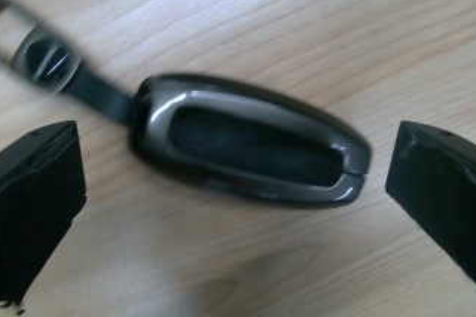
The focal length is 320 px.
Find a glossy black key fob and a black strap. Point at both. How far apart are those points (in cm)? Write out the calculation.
Glossy black key fob: at (238, 139), depth ≈ 11.6 cm
Black strap: at (94, 91), depth ≈ 10.8 cm
Difference in the image plane ≈ 5.2 cm
Depth difference = 11.6 - 10.8 = 0.8 cm
Distance = √(difference in the image plane² + depth difference²) = √(5.2² + 0.8²) = 5.3 cm
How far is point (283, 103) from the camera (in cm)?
11.4
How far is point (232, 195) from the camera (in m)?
0.121
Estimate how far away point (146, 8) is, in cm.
12.1
